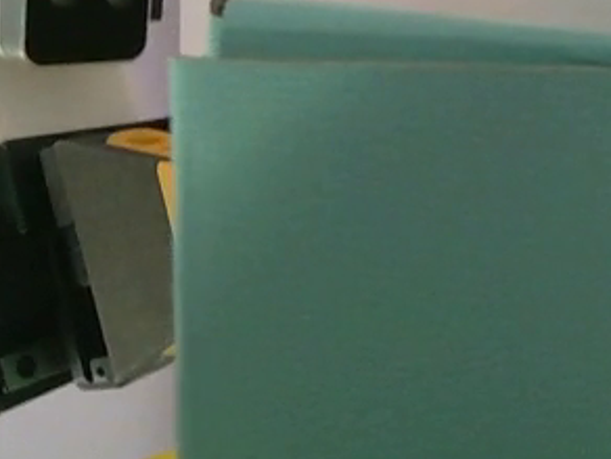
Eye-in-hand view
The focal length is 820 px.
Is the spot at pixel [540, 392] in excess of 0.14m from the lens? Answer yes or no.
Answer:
no
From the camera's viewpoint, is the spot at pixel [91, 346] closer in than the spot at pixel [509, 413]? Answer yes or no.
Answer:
no
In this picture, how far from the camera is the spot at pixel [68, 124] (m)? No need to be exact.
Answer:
about 0.22m
